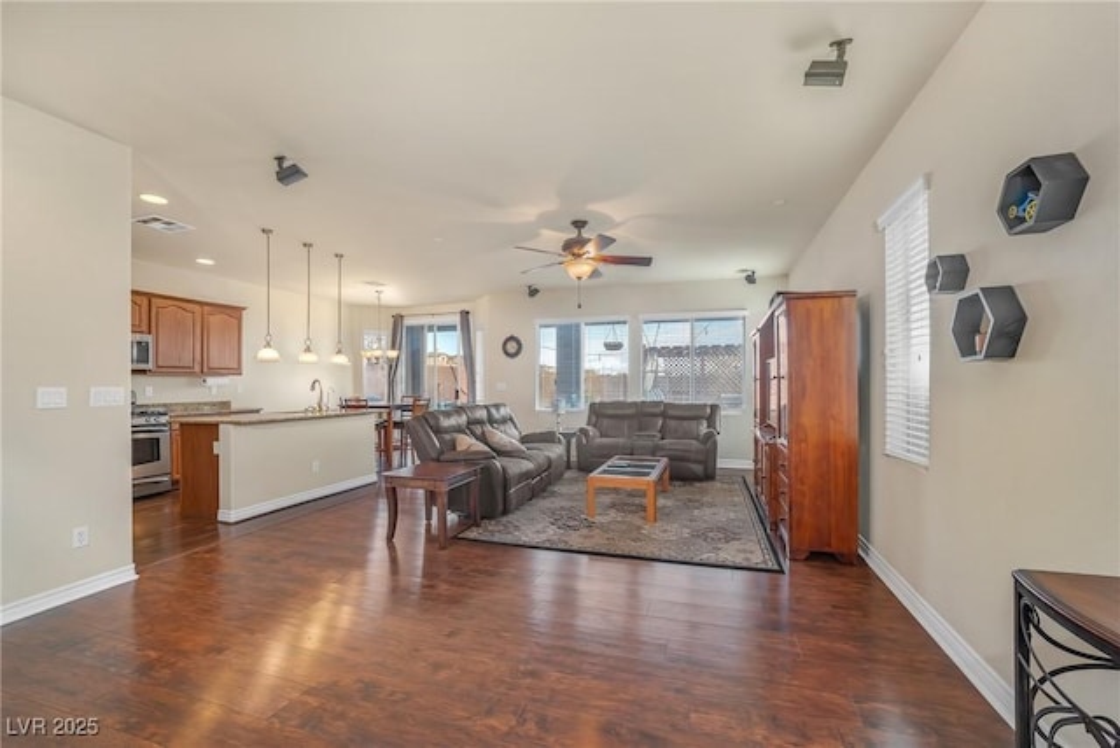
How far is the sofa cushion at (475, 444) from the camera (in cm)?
472.7
